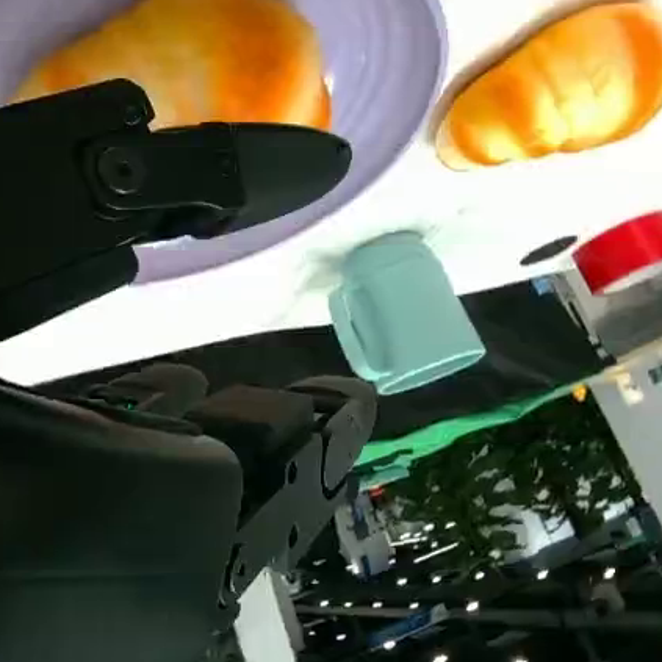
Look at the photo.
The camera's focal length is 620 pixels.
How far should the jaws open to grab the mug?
8.5 cm.

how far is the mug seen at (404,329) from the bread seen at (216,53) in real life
26.8 cm.

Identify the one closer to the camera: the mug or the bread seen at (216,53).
The bread.

